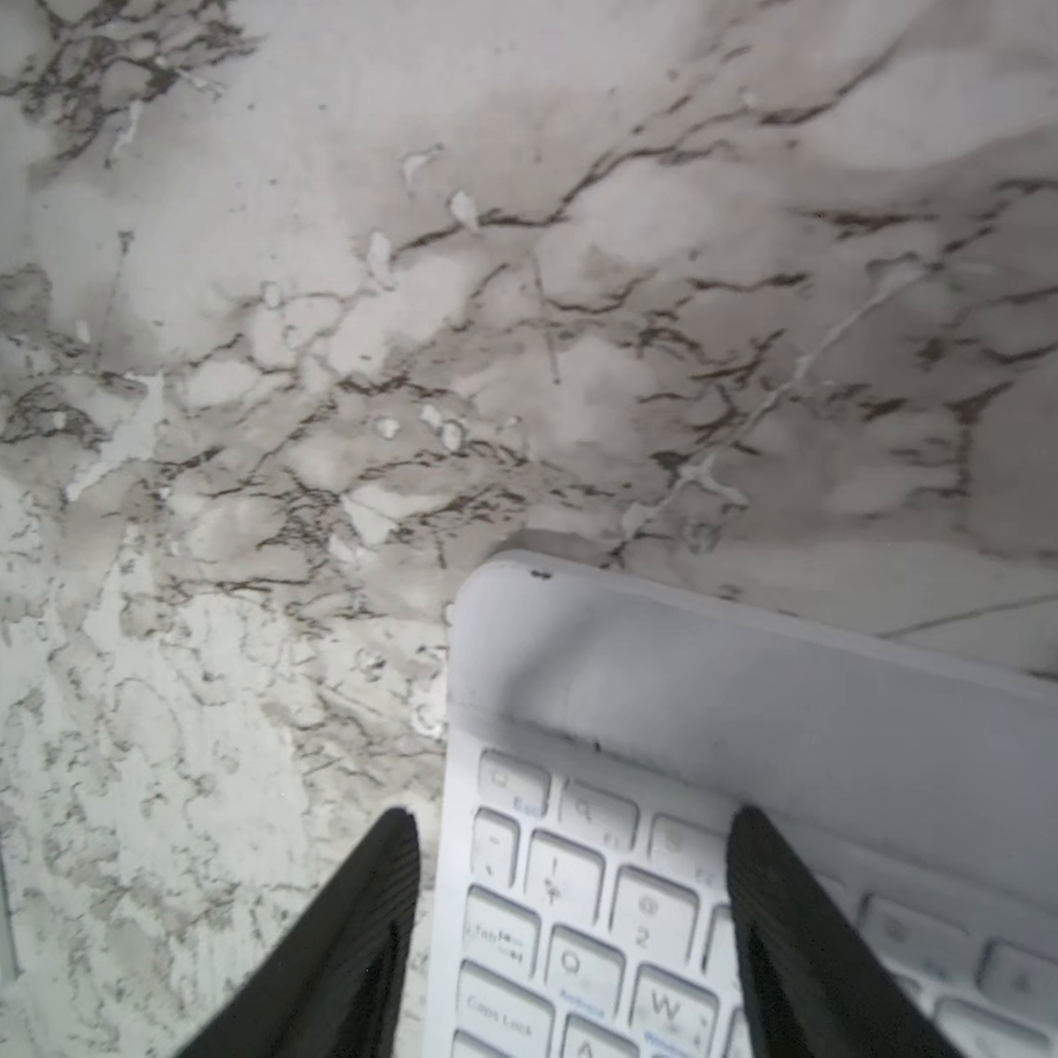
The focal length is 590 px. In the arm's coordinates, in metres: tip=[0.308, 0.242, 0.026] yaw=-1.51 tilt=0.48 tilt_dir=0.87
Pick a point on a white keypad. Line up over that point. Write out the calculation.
White keypad: pixel (651, 905)
Spot straight below the gripper: (601, 806)
Offset right in the picture ≈ 0.009 m
Offset up in the picture ≈ -0.016 m
Picture right, in the arm's axes = (cos(yaw), sin(yaw)) = (cos(-1.51), sin(-1.51)) = (0.061, -0.998)
Picture up, in the arm's axes = (-sin(yaw), cos(yaw)) = (0.998, 0.061)
Move = offset right * picture right + offset up * picture up = 0.009 * (0.061, -0.998) + (-0.016) * (0.998, 0.061) = (-0.015, -0.010) m
Goal = tip + move = (0.308, 0.242) + (-0.015, -0.010) = (0.293, 0.232) m
Distance to move = sqrt((-0.015)^2 + (-0.010)^2) = 0.018 m
Lined up before the move (within 0.02 m)? 0.018 < 0.02, so yes
